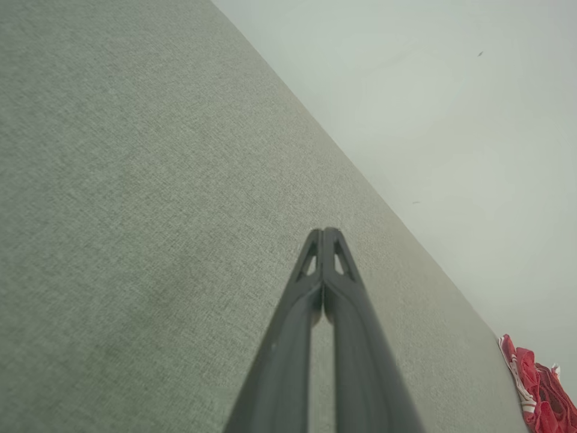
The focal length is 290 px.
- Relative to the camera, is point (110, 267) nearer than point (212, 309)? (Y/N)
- Y
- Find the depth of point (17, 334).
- Approx. 12.3 cm
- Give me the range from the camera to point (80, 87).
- Approx. 20.6 cm
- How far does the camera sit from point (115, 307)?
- Approx. 15.1 cm
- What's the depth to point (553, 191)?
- Approx. 55.5 cm
